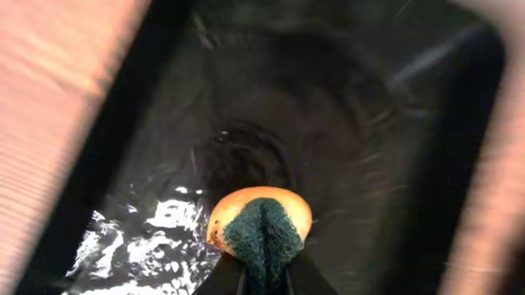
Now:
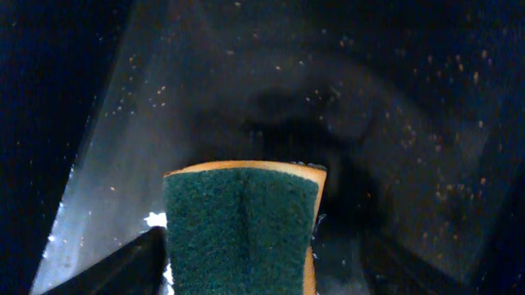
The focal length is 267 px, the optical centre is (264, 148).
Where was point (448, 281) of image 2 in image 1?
on the gripper
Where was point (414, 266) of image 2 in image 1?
on the gripper
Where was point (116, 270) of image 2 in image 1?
on the gripper
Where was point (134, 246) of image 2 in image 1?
on the gripper
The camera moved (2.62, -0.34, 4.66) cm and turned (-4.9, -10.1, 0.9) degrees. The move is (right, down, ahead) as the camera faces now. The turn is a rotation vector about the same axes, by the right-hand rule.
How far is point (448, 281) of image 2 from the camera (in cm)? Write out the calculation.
Match in image 1: it moves with the camera, so can't triangulate
Depth by eye ~ 5.9 cm
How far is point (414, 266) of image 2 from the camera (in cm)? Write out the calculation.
Match in image 1: it moves with the camera, so can't triangulate
Depth by eye ~ 6.5 cm
